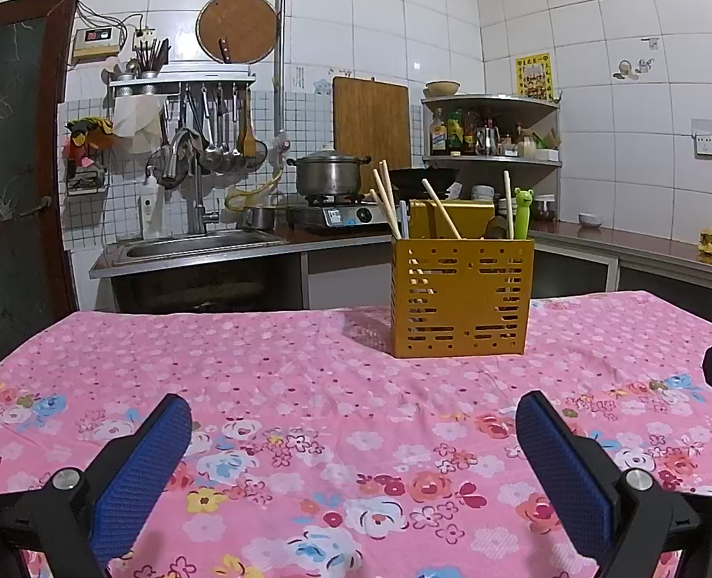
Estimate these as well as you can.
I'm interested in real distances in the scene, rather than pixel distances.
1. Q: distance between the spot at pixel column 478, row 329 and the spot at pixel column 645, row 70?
Roughly 184.0 cm
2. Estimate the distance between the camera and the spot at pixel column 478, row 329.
Roughly 41.5 cm
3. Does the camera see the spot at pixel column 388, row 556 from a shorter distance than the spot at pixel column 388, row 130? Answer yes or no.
Yes
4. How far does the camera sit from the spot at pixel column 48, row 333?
Roughly 43.5 cm
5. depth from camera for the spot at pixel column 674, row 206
Roughly 132.8 cm
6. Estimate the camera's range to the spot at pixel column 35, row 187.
Roughly 112.9 cm
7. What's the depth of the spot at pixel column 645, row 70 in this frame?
Roughly 126.8 cm
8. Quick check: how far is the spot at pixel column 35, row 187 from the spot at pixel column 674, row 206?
Roughly 270.1 cm
